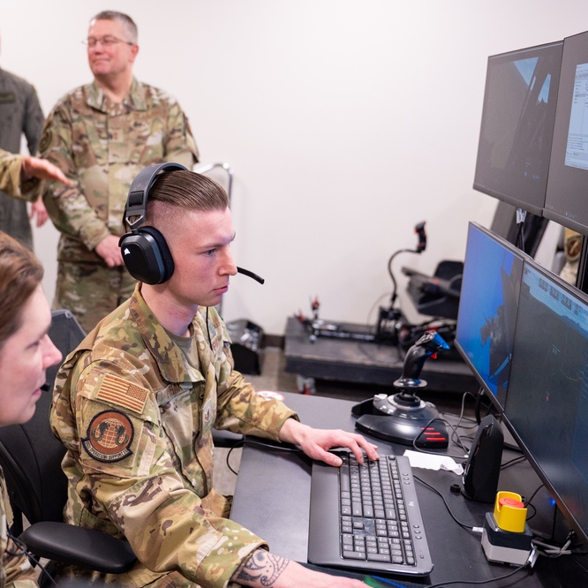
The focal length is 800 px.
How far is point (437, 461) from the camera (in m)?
1.608
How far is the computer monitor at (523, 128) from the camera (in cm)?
170.5
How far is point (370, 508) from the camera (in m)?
1.338
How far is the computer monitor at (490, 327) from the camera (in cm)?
166.0
